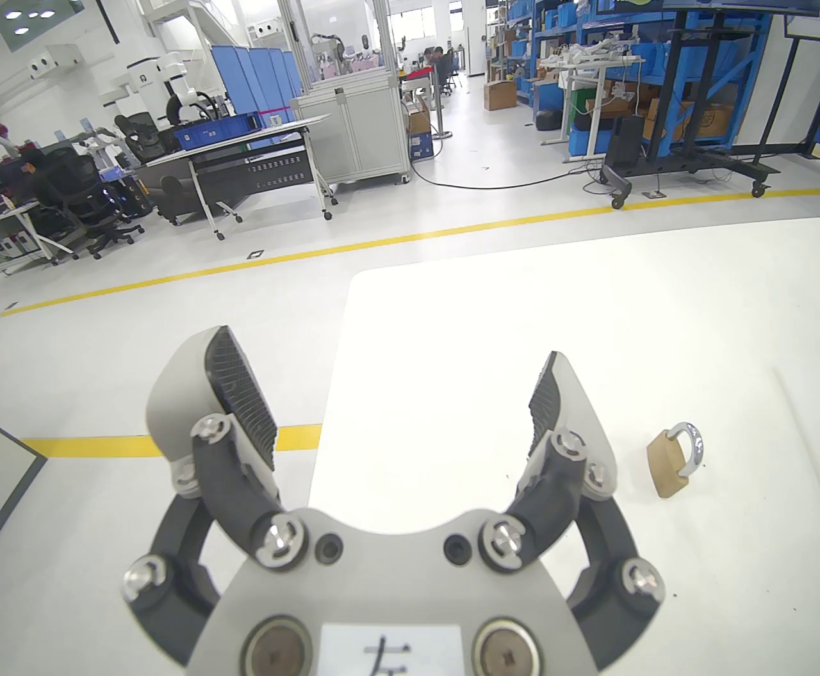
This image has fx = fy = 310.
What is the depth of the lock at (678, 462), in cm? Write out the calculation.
Real span ≈ 4.3 cm
Edge pixels: (664, 429), (687, 483)
Apparent span = √((687 − 664)² + (483 − 429)²) = 59 px
Distance = focal length × real span ÷ apparent span = 310 × 4.3 ÷ 59 = 22.6 cm
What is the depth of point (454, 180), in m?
2.813
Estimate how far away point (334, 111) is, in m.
2.631
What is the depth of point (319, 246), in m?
2.284
